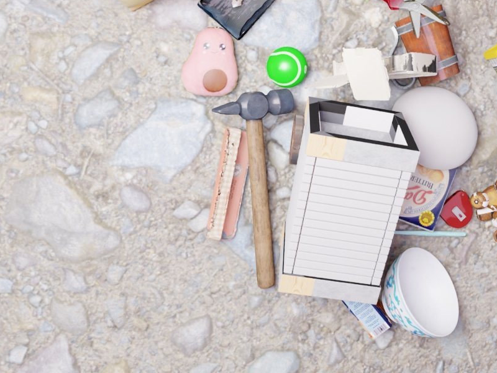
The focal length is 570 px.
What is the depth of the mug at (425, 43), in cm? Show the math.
Endpoints: (425, 16), (425, 85)
Real size ≈ 11.2 cm
Size in pixels = 85 - 16 = 69 px
Depth = focal length * real size / size in pixels = 570 * 11.2 / 69 = 92.5 cm
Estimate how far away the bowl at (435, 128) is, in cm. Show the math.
Endpoints: (420, 86), (459, 166)
Real size ≈ 14.2 cm
Size in pixels = sqrt((459 - 420)^2 + (166 - 86)^2) = 89 px
Depth = focal length * real size / size in pixels = 570 * 14.2 / 89 = 90.9 cm
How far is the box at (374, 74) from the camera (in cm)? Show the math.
Endpoints: (327, 76), (435, 75)
Real size ≈ 16.1 cm
Size in pixels = sqrt((435 - 327)^2 + (76 - 75)^2) = 108 px
Depth = focal length * real size / size in pixels = 570 * 16.1 / 108 = 85.0 cm
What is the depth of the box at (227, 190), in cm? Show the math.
Endpoints: (240, 129), (219, 239)
Real size ≈ 18.0 cm
Size in pixels = sqrt((240 - 219)^2 + (239 - 129)^2) = 112 px
Depth = focal length * real size / size in pixels = 570 * 18.0 / 112 = 91.6 cm
